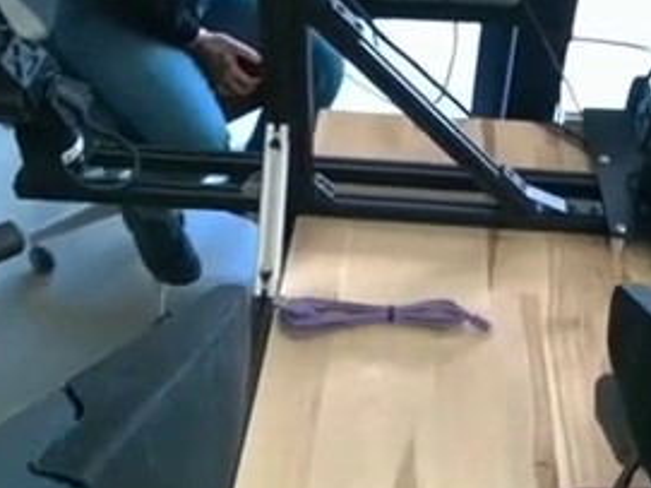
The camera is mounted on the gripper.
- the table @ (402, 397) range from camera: 61.3 centimeters
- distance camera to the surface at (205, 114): 140.2 centimeters
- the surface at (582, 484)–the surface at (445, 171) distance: 34.0 centimeters
